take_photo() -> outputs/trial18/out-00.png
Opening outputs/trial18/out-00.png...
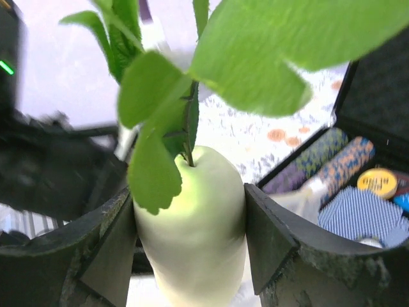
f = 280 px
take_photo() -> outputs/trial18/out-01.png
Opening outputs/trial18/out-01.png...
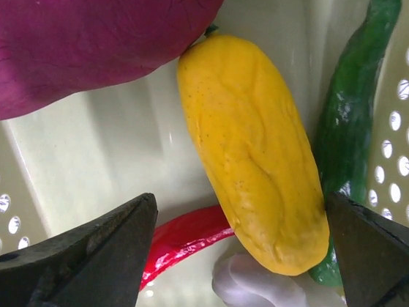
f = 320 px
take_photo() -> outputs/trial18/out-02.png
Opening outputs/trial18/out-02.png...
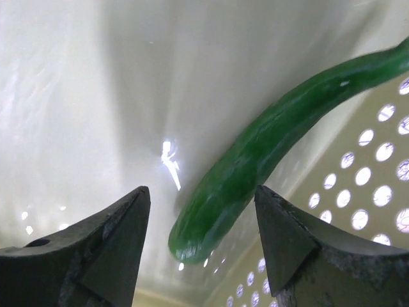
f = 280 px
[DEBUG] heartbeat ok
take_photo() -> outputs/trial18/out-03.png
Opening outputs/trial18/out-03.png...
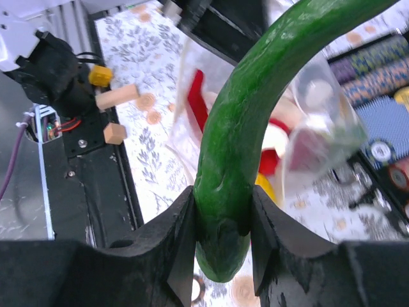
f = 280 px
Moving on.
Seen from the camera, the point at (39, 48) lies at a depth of 15.6 inches.
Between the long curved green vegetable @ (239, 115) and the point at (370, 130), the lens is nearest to the long curved green vegetable @ (239, 115).
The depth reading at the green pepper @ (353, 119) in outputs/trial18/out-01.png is 5.6 inches.
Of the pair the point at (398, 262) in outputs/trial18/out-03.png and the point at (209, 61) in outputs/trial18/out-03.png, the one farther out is the point at (209, 61) in outputs/trial18/out-03.png.
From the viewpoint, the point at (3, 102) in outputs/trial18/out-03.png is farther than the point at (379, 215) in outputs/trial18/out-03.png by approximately 7.7 inches.
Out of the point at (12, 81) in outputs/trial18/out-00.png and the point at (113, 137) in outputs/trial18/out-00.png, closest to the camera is the point at (12, 81) in outputs/trial18/out-00.png.
